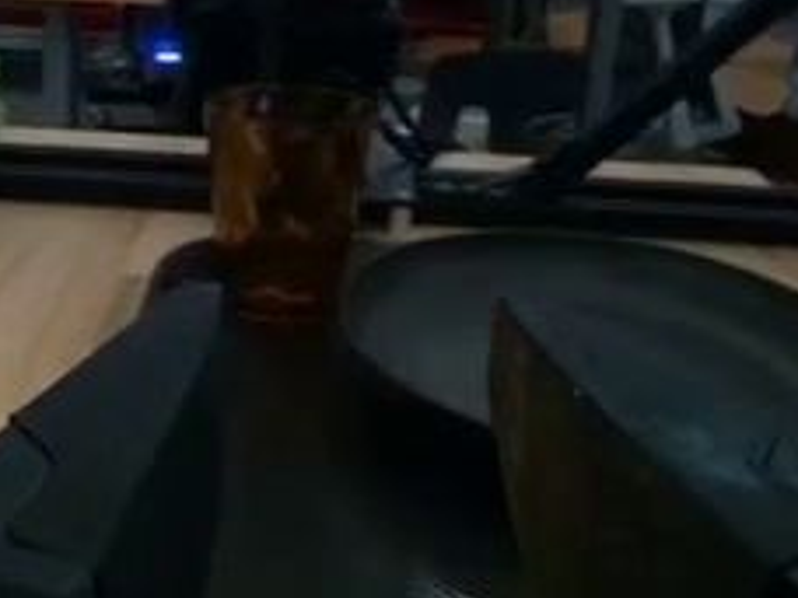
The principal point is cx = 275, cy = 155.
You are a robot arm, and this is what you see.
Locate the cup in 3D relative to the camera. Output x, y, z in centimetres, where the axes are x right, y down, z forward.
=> 0.5, -1.2, 58.6
